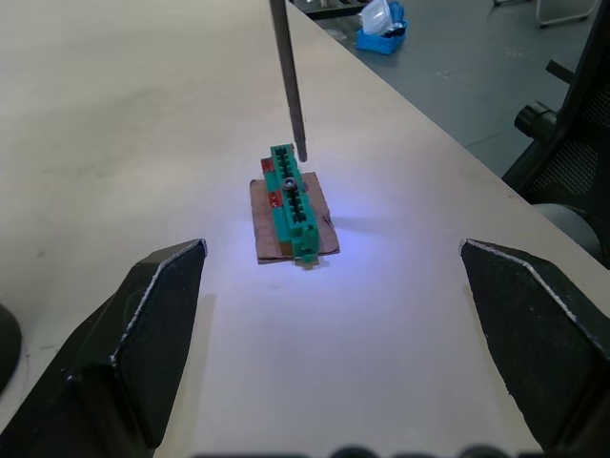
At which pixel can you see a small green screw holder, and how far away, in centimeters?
(293, 202), 12.6 centimeters

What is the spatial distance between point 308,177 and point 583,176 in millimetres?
441

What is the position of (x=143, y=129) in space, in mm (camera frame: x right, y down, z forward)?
(-78, -48, 183)

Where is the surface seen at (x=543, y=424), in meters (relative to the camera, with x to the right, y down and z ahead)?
(0.043, 0.035, 0.066)

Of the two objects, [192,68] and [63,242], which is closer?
[63,242]

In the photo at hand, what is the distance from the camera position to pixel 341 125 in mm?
180

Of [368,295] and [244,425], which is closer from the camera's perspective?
[244,425]

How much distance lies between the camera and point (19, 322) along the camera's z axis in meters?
0.12

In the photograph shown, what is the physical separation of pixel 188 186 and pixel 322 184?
55 millimetres

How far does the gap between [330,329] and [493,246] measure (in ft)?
0.17

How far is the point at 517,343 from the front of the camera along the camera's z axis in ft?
0.24

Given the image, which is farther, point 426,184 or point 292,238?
point 426,184

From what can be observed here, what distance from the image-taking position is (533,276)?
0.236 feet

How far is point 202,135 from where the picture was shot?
0.18m

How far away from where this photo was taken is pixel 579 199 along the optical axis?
45.6 centimetres

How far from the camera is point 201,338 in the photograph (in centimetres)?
11.0

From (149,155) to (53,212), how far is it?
0.04 m

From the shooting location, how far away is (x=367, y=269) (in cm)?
12.4
